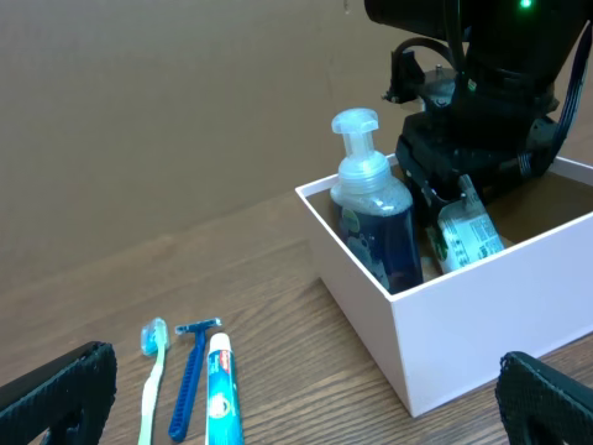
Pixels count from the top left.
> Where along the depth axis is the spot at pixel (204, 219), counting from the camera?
~0.623 meters.
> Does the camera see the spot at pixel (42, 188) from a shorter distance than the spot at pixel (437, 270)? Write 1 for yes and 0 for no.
0
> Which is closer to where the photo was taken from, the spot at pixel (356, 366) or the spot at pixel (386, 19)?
The spot at pixel (386, 19).
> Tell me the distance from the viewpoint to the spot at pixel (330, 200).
~0.365 meters.
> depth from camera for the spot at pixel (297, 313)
~0.379 meters.
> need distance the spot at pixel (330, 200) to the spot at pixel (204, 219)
~0.311 meters.
